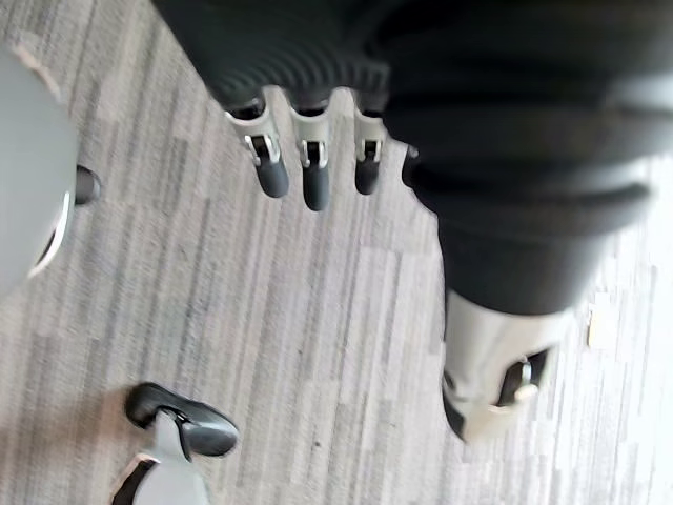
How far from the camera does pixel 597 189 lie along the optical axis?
5.7cm

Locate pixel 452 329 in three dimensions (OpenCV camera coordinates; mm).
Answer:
(30, 19, 89)

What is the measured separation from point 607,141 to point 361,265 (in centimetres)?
60.7

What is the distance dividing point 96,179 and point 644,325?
1.543m

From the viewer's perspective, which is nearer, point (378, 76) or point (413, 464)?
point (378, 76)

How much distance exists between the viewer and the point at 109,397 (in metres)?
0.513

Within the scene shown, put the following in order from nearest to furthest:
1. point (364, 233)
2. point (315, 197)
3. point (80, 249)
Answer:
point (315, 197)
point (80, 249)
point (364, 233)

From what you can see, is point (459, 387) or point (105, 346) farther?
point (105, 346)

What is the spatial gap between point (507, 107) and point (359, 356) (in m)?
0.642

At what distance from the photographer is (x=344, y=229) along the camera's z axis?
2.122ft

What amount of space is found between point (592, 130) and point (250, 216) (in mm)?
579

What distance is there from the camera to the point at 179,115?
54.4cm

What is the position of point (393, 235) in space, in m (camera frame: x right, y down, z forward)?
(0.104, -0.058, 0.686)

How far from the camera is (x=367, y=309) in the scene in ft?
2.174

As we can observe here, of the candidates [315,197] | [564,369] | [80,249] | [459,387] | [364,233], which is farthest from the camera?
[564,369]

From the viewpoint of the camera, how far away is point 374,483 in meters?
0.671

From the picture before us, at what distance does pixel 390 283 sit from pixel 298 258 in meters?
0.208

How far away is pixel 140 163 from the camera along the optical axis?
52.4 cm

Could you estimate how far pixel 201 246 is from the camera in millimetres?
557

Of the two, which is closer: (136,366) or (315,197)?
(315,197)

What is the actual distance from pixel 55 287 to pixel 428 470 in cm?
80.1

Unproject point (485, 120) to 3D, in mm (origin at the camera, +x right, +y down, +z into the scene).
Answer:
(25, -25, 56)

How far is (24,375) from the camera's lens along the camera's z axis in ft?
1.567
